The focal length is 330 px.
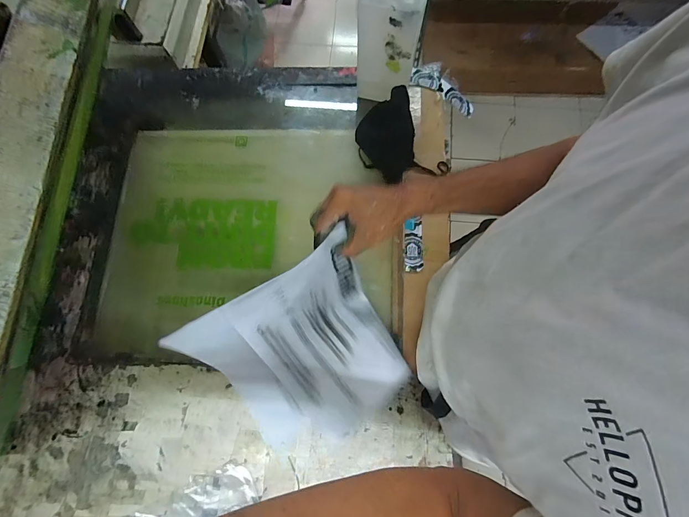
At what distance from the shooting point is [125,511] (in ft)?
1.55

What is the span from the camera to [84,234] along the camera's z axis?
577 millimetres

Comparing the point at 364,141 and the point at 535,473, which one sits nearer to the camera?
the point at 535,473

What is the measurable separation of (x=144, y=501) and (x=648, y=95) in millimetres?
716

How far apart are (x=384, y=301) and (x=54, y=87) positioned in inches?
18.25

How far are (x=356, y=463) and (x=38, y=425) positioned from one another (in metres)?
0.48

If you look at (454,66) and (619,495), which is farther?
(454,66)

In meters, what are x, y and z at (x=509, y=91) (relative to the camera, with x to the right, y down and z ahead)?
(0.747, -0.754, 1.497)

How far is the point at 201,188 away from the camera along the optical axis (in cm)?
60.3

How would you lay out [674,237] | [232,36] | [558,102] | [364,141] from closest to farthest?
[674,237] → [364,141] → [232,36] → [558,102]

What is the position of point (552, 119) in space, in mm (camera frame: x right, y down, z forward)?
(932, -622, 1488)

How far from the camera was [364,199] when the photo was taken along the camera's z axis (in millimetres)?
374

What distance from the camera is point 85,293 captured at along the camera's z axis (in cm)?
55.7

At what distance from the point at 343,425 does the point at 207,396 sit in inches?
8.51

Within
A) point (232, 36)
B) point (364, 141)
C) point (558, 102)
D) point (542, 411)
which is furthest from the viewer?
point (558, 102)

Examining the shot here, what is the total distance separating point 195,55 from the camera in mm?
761

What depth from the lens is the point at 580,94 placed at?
148.8 cm

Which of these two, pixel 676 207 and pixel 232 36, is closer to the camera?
pixel 676 207

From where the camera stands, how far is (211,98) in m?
0.64

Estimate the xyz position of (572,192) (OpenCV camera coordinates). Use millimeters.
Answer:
(156, -45, 227)

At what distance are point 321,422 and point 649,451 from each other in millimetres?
422

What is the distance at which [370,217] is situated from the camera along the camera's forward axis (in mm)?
371

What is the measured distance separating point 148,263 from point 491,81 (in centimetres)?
156.3
